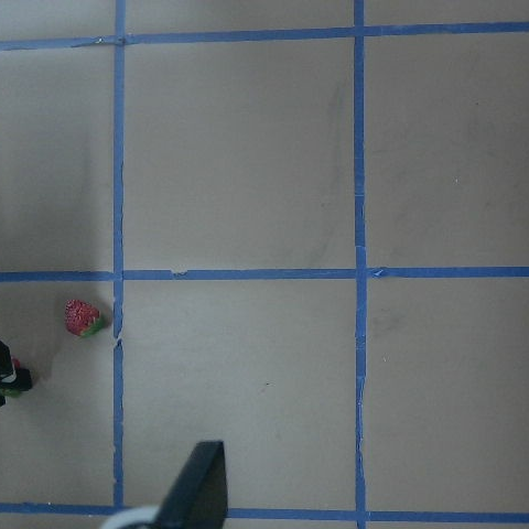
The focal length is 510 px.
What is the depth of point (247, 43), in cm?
51.0
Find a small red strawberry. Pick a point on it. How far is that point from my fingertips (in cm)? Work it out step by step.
Where the fingertips would meet: pixel (377, 450), depth ≈ 16.0 cm
Small red strawberry: pixel (84, 319), depth ≈ 48.9 cm
Forward = object depth - fingertip depth = 48.9 - 16.0 = 32.9 cm
Right of the fingertips ≈ -25.6 cm
Down from the fingertips ≈ -0.7 cm
Distance = √(forward² + right² + down²) = √(32.9² + (-25.6)² + (-0.7)²) = 41.7 cm
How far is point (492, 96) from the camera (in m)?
0.497
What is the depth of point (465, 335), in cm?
49.8
